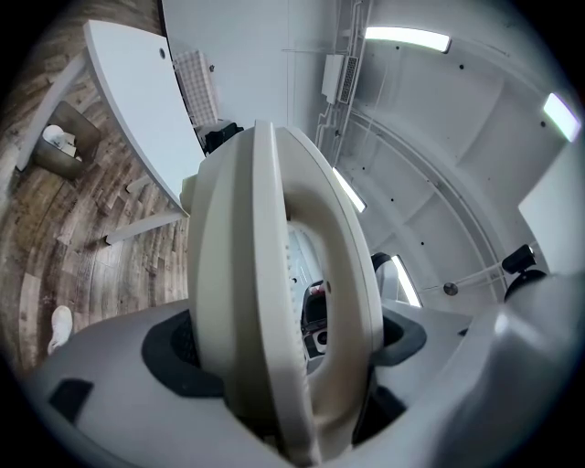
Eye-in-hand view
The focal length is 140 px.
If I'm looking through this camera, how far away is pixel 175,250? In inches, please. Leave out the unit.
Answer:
48.8
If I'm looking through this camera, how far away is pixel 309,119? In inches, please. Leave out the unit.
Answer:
108.7
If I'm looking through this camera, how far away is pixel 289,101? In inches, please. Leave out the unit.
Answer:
90.4
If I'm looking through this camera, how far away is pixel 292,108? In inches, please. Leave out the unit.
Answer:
95.9
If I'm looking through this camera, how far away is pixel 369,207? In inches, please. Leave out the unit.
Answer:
120.8
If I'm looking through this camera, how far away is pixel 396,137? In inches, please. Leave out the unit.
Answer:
60.0
